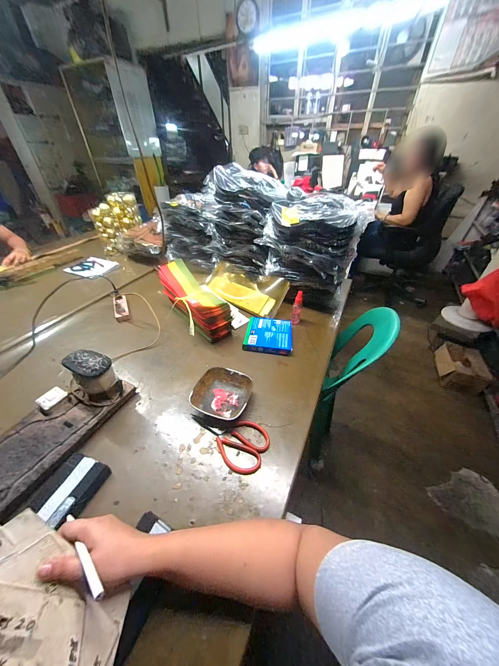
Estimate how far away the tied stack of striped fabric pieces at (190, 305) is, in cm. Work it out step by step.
Opposite edges: (171, 261), (223, 339)
Real size ≈ 30.7 cm
Size in the image = √((223 − 171)² + (339 − 261)²) = 94 px
Focal length ≈ 220 px
Distance = focal length × real size / size in the image = 220 × 30.7 / 94 = 71.9 cm
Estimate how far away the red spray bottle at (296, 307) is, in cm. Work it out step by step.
Opposite edges: (300, 290), (294, 325)
Real size ≈ 11.8 cm
Size in the image = √((300 − 294)² + (325 − 290)²) = 36 px
Distance = focal length × real size / size in the image = 220 × 11.8 / 36 = 72.1 cm
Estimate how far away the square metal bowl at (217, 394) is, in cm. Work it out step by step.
Opposite edges: (195, 384), (248, 402)
Real size ≈ 13.4 cm
Size in the image = √((248 − 195)² + (402 − 384)²) = 56 px
Distance = focal length × real size / size in the image = 220 × 13.4 / 56 = 52.6 cm
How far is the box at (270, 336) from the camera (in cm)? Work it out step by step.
Opposite edges: (243, 338), (292, 338)
Real size ≈ 15.4 cm
Size in the image = 292 − 243 = 49 px
Distance = focal length × real size / size in the image = 220 × 15.4 / 49 = 69.1 cm
